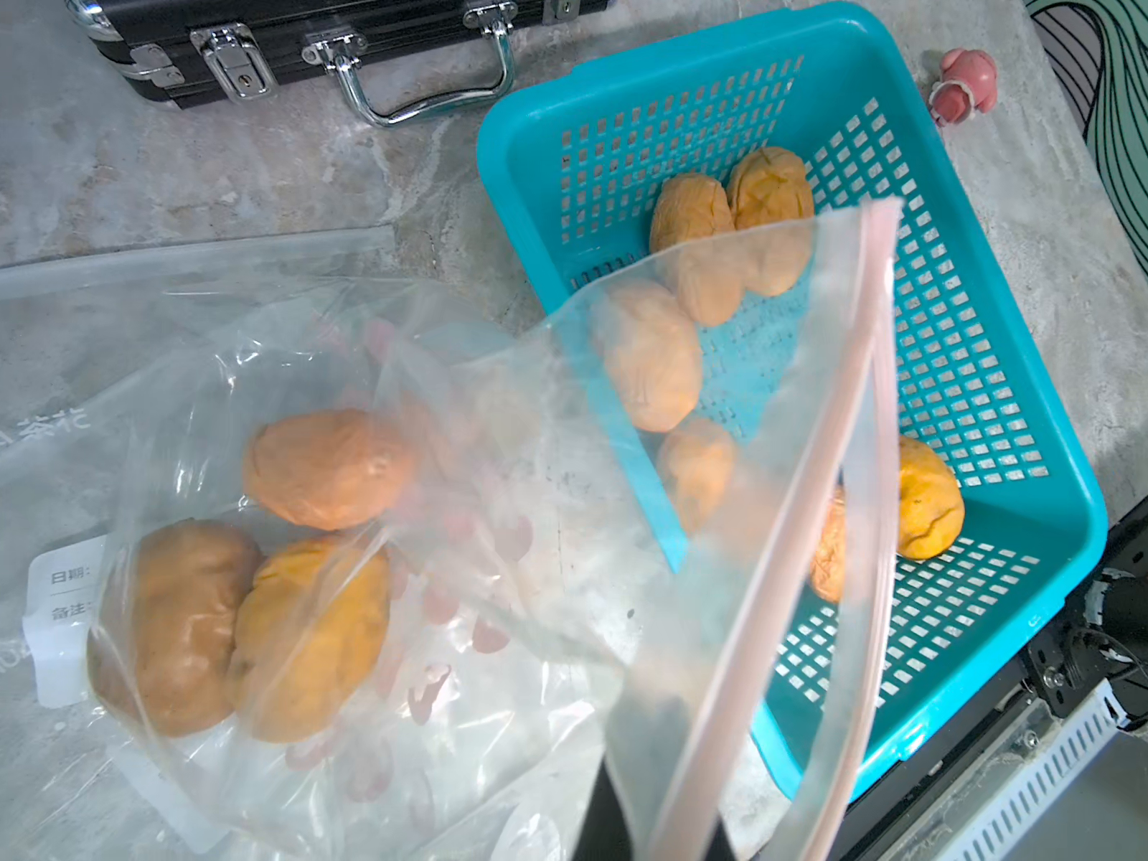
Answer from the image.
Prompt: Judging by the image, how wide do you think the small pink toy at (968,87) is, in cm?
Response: It measures about 5.5 cm.

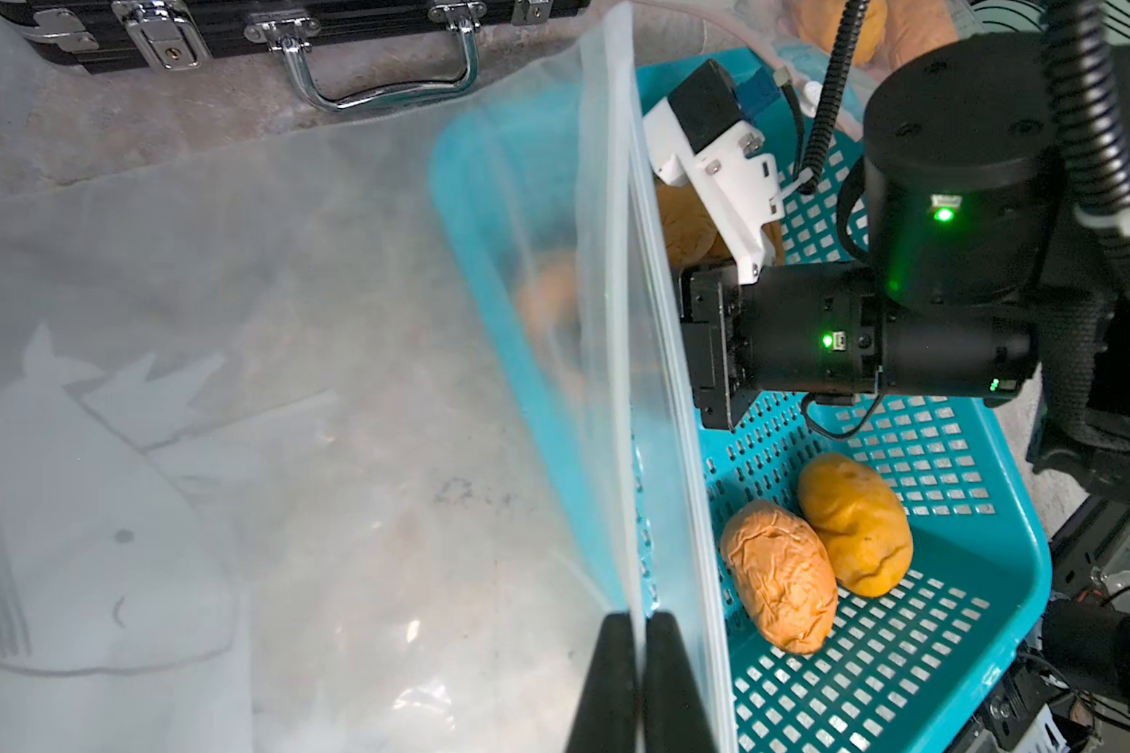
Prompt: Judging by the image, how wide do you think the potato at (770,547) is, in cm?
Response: It measures about 5.7 cm.

